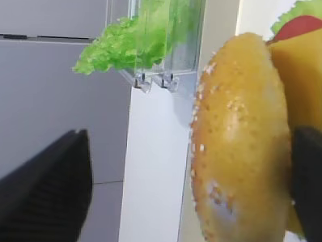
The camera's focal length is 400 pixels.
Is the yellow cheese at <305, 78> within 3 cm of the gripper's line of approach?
Nope
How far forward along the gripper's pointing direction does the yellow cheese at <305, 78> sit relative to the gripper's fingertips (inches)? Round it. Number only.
2
